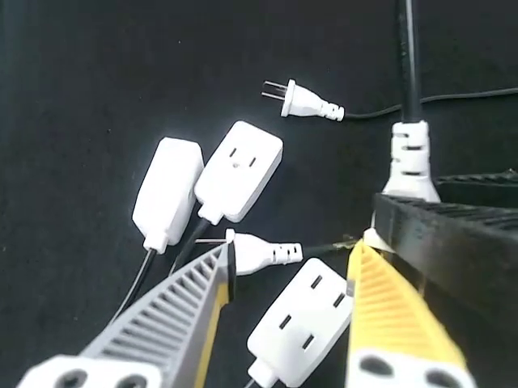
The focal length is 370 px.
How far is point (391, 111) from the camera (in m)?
0.24
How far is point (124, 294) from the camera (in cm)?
18.2
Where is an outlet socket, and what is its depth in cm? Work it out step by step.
Location: (303, 327)
Endpoints: (269, 308), (328, 352)
Span in pixels = √((328 − 269)² + (352 − 308)²) = 74 px
True span ≈ 3.1 cm
Distance from the camera = focal length × true span ÷ span in pixels = 370 × 3.1 ÷ 74 = 15.5 cm
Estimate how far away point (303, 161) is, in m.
0.22
